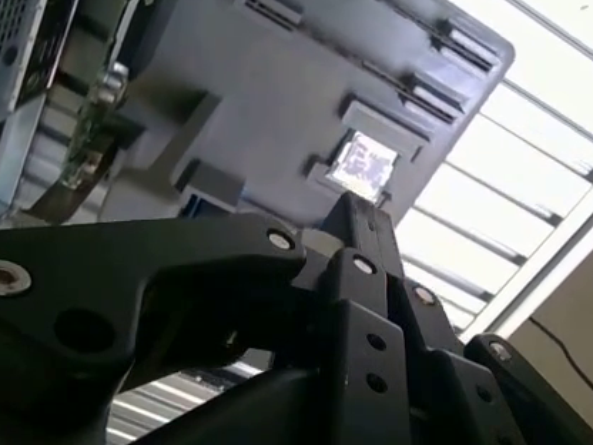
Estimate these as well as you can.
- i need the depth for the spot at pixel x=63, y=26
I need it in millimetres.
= 332
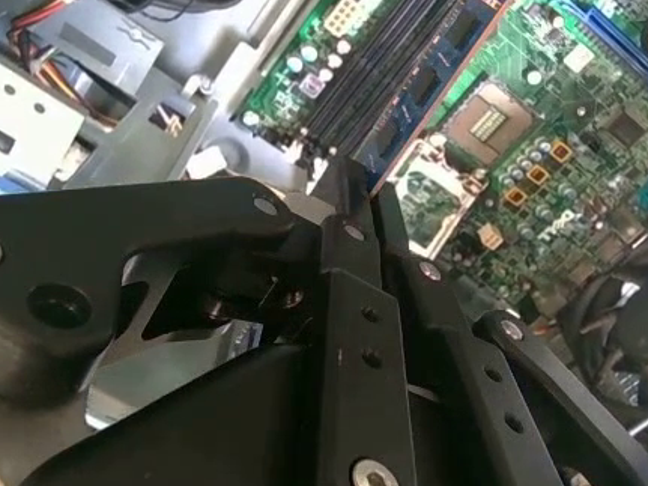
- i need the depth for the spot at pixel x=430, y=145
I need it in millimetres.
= 345
